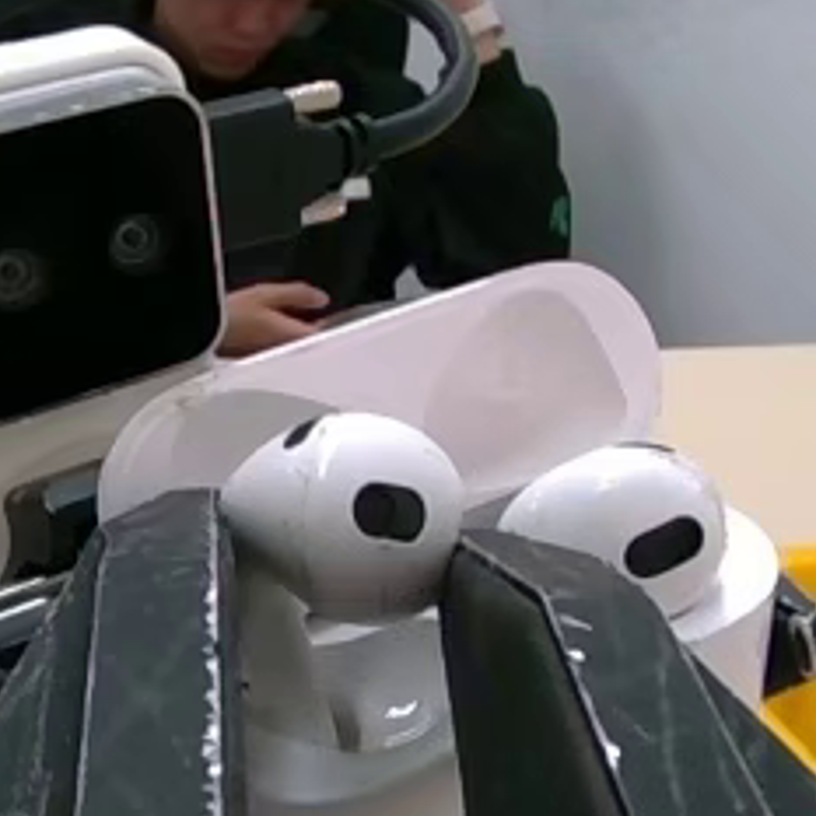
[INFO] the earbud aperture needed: 16 millimetres
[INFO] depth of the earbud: 95 millimetres
